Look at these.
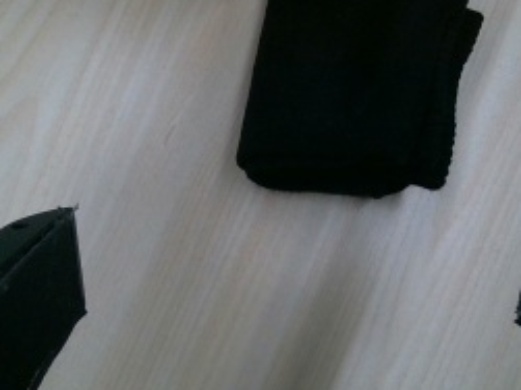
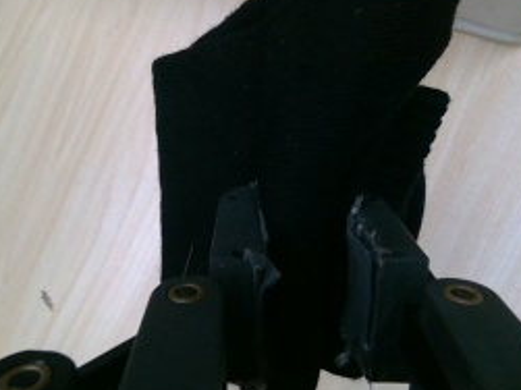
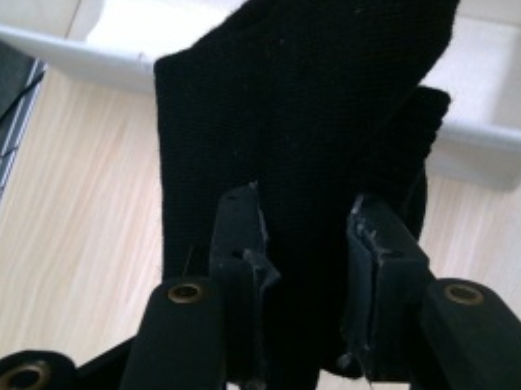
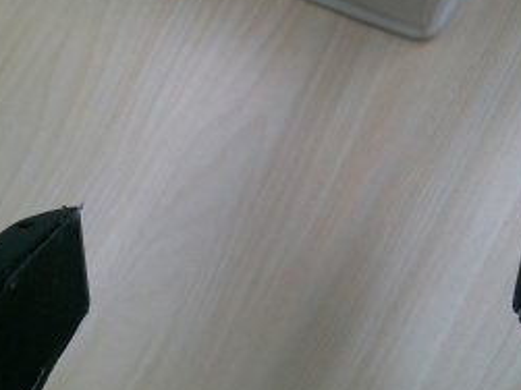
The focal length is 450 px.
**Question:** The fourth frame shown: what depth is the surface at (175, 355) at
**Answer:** 227 mm

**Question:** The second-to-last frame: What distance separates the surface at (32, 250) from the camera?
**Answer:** 413 mm

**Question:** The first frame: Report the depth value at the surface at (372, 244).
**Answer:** 172 mm

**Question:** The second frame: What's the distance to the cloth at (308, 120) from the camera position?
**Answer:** 86 mm

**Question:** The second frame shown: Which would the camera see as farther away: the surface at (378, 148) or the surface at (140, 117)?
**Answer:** the surface at (140, 117)

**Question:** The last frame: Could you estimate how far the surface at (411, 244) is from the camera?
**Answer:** 219 mm

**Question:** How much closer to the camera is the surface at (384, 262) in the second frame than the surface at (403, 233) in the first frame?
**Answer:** 97 mm

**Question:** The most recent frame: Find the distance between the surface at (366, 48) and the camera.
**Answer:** 244 mm

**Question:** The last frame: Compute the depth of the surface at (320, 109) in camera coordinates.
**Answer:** 241 mm

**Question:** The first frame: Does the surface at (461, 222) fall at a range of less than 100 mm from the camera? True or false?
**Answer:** false

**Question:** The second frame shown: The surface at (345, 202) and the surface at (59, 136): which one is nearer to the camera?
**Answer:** the surface at (345, 202)

